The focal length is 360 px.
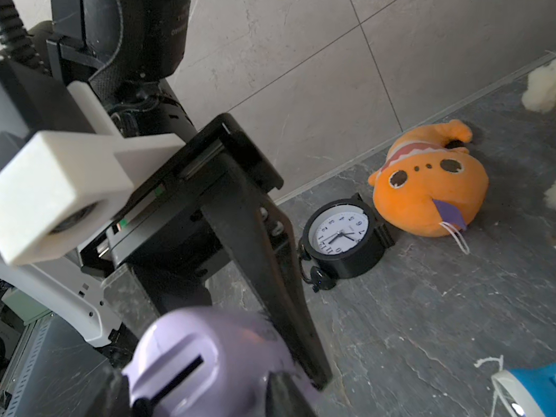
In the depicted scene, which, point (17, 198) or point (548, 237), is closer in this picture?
point (17, 198)

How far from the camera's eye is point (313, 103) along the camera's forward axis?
2.215 ft

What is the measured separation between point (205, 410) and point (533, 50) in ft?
2.572

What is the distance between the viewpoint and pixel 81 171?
87 millimetres

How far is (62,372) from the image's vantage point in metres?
0.675

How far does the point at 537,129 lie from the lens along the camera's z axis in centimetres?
54.0

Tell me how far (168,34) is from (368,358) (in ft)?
1.286

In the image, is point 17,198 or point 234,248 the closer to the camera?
point 17,198

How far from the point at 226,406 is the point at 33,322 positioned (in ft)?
3.382

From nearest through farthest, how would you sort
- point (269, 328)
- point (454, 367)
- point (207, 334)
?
point (207, 334), point (269, 328), point (454, 367)

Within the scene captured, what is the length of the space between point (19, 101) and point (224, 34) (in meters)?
0.552

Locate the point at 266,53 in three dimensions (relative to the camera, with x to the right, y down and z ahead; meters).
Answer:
(-0.025, -0.250, 0.606)

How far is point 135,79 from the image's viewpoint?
7.05 inches

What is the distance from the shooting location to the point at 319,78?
648 mm

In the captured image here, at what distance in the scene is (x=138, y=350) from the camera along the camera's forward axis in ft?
0.355

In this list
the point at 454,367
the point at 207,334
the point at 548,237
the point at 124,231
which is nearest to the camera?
the point at 207,334

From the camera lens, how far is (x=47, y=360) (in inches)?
28.53

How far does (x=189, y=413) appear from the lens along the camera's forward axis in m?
0.100

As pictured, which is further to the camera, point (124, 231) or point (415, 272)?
point (415, 272)

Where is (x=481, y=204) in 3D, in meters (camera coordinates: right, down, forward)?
(0.220, -0.007, 0.461)

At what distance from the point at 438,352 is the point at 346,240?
157mm

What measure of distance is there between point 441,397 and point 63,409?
1.995 feet

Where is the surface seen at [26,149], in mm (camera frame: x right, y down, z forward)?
(-65, -14, 80)
